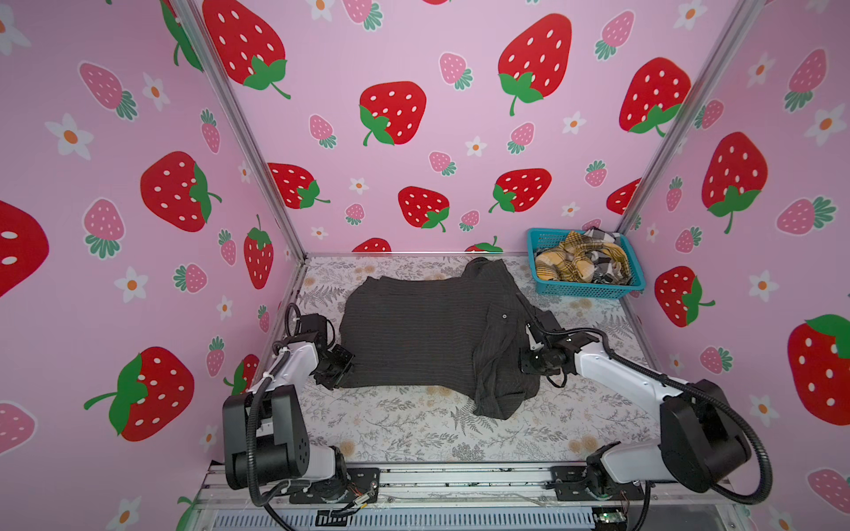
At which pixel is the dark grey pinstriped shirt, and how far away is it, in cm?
(469, 336), 93.2 cm
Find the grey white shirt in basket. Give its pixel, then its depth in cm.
(604, 270), 102.1 cm
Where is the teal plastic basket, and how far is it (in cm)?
(537, 238), 119.0 cm
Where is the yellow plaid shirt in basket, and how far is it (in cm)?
(570, 260), 107.8 cm
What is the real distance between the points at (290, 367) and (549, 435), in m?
0.653
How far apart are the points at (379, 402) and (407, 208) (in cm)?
62.9
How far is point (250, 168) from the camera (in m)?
0.949
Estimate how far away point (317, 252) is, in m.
1.262
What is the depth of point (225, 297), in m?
0.832
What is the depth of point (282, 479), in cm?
43.4
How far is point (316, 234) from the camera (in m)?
1.197
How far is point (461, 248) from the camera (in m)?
1.256
